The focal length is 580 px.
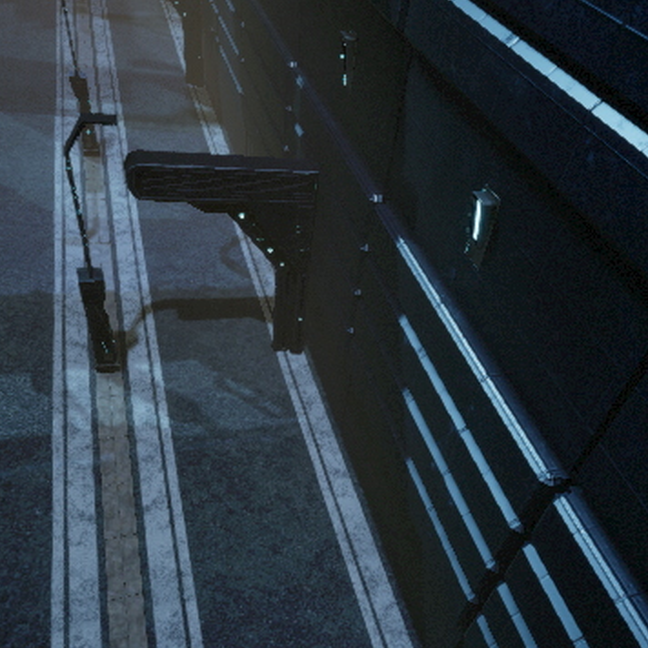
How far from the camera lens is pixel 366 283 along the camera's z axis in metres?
10.6

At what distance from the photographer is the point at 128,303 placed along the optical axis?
55.0 ft

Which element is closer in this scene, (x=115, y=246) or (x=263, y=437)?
(x=263, y=437)

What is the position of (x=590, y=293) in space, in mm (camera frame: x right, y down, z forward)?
(2523, -285, 5286)

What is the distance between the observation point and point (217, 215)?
821 inches

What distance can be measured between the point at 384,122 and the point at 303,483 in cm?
727

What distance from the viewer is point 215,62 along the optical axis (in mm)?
26741

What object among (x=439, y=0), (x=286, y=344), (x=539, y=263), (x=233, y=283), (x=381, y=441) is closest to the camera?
(x=539, y=263)

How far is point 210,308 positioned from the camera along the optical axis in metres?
17.0

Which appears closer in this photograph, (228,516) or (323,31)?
(228,516)

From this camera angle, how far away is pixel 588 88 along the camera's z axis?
518 cm

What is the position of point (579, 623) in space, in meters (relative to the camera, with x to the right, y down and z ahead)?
(2.57, 3.02, 5.17)

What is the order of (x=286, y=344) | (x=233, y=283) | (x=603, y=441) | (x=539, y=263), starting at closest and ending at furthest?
(x=603, y=441), (x=539, y=263), (x=286, y=344), (x=233, y=283)

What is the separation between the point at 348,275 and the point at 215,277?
727cm

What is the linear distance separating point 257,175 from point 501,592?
9.26m

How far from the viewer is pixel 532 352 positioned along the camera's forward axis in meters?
6.21

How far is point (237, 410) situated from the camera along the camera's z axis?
46.1 feet

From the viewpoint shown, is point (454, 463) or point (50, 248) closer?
point (454, 463)

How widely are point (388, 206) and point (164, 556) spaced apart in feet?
24.6

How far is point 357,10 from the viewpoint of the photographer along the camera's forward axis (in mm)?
10767

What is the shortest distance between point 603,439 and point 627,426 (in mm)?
354

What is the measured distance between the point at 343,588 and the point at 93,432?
6354 millimetres

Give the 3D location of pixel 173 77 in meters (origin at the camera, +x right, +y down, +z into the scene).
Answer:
(-6.27, -10.57, 29.64)
